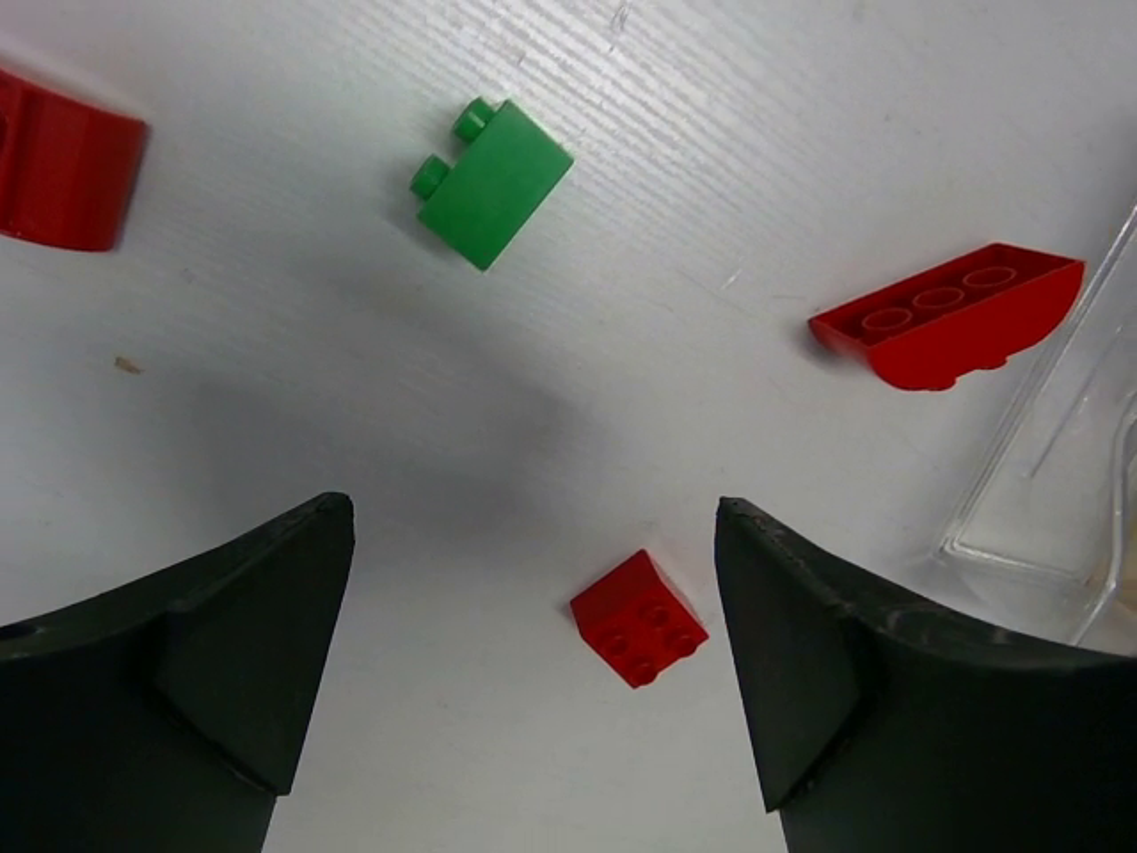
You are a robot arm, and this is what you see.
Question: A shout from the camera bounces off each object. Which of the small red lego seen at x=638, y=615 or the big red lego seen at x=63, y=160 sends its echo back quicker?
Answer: the big red lego

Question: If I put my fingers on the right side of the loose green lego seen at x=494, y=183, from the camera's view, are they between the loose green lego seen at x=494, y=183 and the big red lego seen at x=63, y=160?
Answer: no

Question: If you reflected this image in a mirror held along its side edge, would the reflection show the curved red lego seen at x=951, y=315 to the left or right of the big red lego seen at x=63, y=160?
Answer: left

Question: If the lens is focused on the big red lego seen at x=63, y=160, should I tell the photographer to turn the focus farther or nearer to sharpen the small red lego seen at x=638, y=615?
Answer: farther

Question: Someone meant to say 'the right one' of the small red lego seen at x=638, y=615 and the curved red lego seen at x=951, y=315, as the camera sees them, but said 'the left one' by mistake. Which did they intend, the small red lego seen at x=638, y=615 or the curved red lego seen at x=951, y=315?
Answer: the curved red lego

